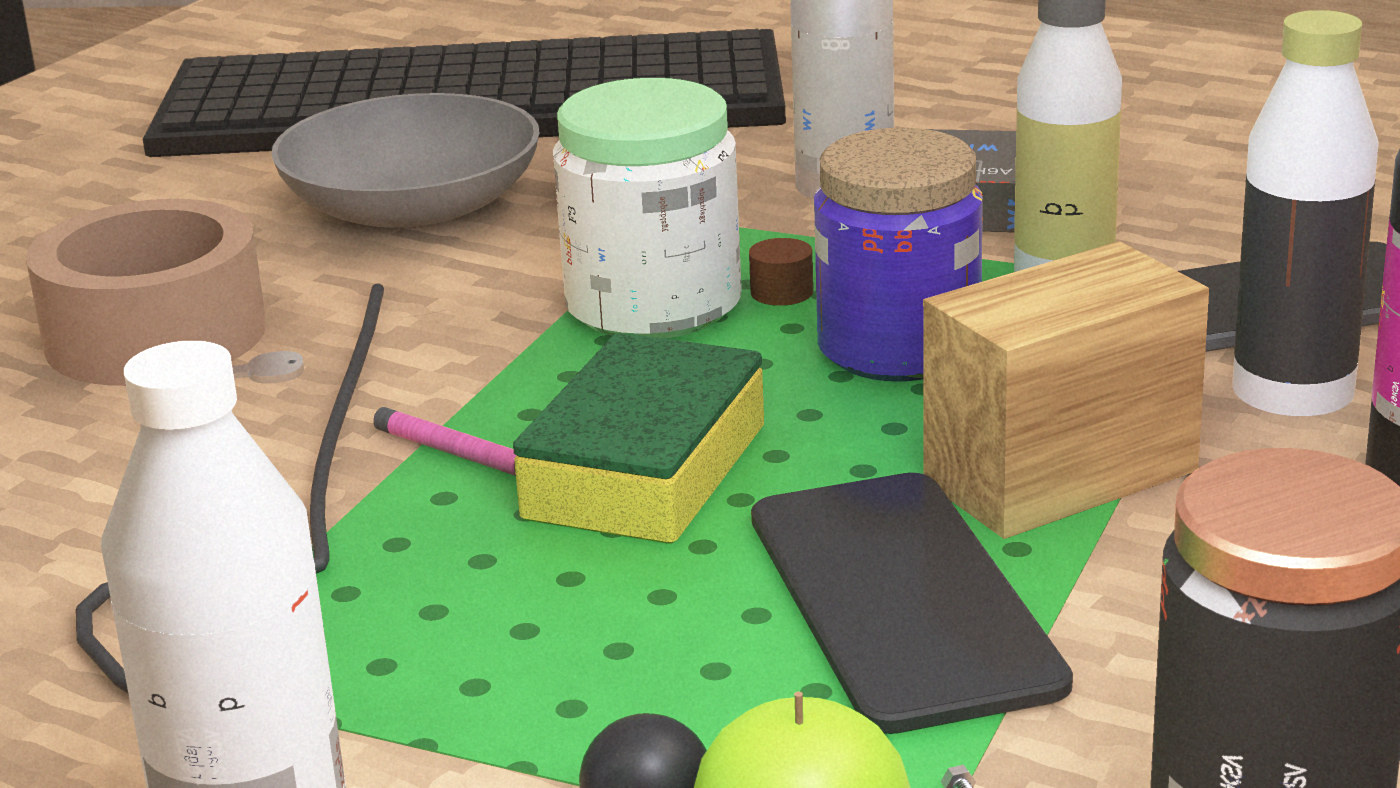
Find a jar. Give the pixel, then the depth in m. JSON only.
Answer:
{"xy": [647, 207], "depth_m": 1.032}

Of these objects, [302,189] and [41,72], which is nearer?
[302,189]

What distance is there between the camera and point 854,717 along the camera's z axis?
27.63 inches

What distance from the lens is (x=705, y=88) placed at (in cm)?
107.0

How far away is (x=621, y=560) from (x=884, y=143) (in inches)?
9.31

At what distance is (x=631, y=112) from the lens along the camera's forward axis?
3.433 ft

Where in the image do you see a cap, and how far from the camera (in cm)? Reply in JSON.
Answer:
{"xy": [781, 271], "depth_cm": 108.6}

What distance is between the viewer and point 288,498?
2.246 ft

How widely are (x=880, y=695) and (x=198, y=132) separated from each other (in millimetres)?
656

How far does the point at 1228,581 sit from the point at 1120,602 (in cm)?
22.4

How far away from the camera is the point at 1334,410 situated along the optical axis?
97.9cm

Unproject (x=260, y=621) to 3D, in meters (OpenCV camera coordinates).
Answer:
(-0.127, 0.066, 0.675)

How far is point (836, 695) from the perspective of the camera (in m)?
0.812

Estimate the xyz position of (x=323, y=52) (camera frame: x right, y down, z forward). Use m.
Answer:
(-0.226, -0.205, 1.400)

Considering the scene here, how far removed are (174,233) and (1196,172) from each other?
521mm

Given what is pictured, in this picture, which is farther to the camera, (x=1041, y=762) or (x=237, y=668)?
(x=1041, y=762)

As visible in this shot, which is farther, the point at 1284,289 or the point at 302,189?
the point at 302,189

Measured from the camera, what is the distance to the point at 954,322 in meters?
0.888

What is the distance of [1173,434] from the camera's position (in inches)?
36.33
